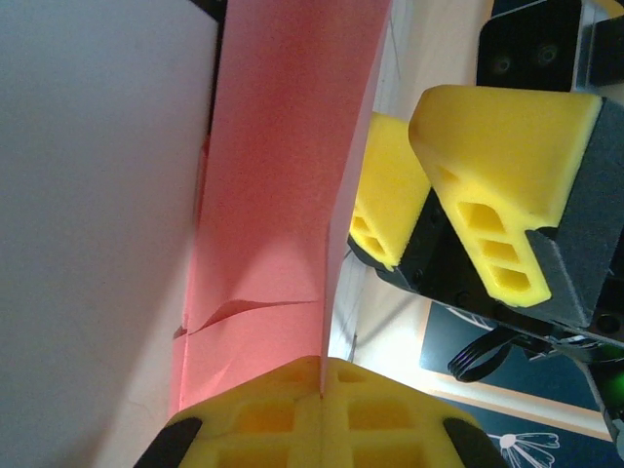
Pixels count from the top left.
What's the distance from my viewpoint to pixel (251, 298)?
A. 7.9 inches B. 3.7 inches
B. 3.7 inches
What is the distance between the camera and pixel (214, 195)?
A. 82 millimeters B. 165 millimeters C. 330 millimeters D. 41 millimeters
A. 82 millimeters
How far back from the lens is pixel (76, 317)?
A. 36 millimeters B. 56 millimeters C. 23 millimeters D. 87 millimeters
B. 56 millimeters
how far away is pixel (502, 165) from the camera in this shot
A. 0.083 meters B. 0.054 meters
A. 0.083 meters
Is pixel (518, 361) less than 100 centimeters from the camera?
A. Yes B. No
A. Yes
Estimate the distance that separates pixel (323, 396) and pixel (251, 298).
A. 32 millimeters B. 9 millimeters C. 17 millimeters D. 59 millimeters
A. 32 millimeters
